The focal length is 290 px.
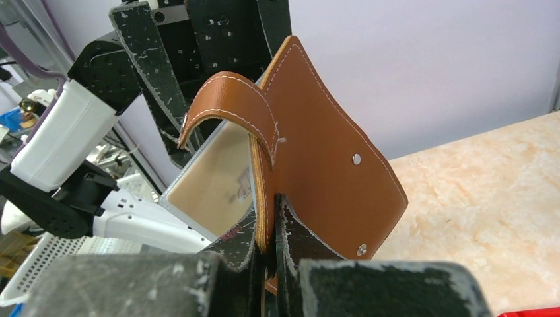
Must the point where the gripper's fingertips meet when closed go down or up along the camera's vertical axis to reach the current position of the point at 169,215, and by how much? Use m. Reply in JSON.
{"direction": "down", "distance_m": 0.065}

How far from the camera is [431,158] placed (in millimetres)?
661

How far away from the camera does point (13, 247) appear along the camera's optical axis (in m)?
2.11

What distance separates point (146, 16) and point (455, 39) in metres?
0.64

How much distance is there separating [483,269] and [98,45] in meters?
0.59

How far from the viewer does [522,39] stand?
0.59 metres

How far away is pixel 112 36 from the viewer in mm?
258

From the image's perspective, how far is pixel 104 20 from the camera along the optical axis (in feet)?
1.75

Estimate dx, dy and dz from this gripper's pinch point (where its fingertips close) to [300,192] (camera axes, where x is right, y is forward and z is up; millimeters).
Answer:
(15, 4, 3)

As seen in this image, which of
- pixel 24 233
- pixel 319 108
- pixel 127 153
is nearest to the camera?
pixel 319 108

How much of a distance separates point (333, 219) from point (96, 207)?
1.191 ft

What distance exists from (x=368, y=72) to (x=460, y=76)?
0.21 meters

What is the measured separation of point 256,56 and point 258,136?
4.08 inches

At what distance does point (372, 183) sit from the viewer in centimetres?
17.8

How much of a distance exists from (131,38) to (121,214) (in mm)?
317

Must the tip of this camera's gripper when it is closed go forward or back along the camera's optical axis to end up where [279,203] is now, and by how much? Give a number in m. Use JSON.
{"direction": "back", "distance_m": 0.023}

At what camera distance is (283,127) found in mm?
147

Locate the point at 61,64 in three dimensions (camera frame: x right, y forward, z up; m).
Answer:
(-0.432, 0.558, 0.190)

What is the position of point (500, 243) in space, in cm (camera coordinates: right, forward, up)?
(36.4, 46.6, -13.7)

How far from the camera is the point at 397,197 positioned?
0.617 feet

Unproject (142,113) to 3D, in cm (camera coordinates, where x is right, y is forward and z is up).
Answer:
(-31.6, 65.0, 10.8)

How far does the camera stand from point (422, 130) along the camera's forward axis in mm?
701

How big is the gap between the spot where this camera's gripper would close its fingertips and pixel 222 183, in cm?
2.8

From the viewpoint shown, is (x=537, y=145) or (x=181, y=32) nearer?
(x=181, y=32)

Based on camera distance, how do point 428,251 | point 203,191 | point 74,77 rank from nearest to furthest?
point 203,191, point 74,77, point 428,251

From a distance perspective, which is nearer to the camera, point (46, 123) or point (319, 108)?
point (319, 108)

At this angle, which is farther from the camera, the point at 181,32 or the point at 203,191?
the point at 181,32
